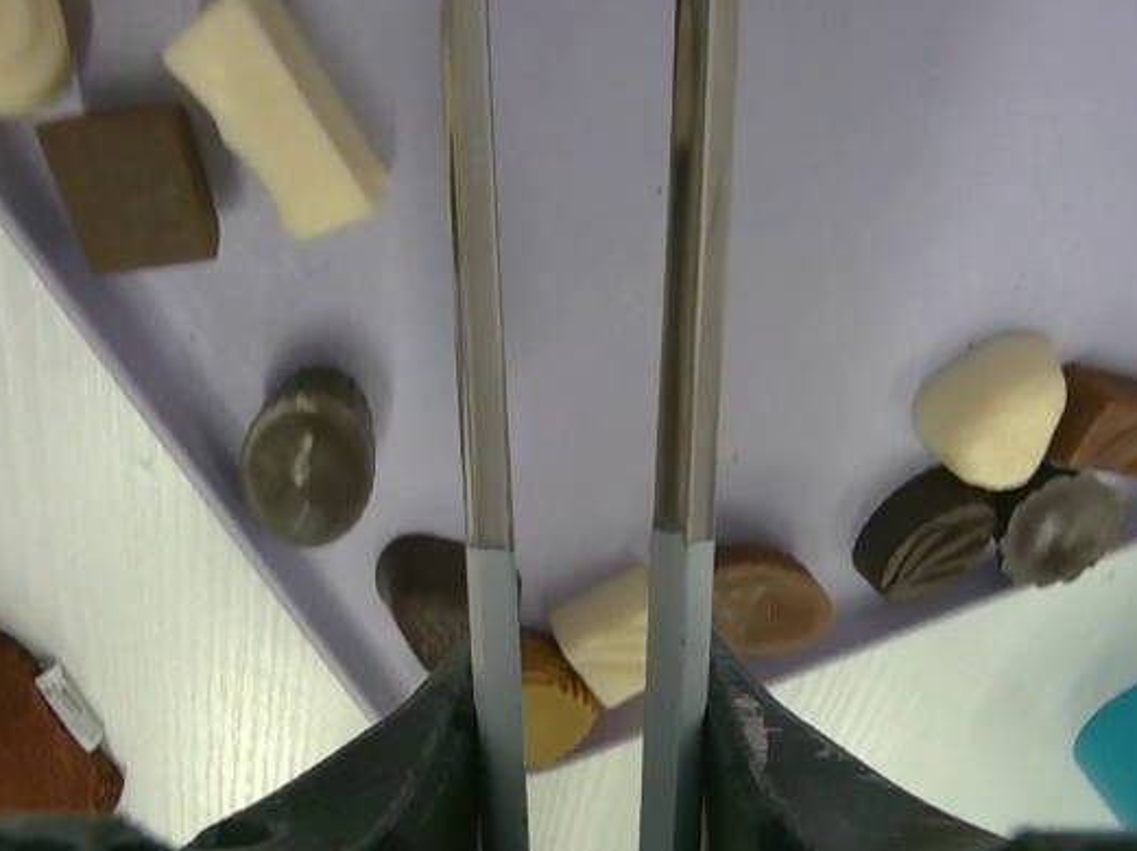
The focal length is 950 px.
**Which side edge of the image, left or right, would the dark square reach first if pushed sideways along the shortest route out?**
Left.

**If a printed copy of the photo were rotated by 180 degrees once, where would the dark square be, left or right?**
Right.

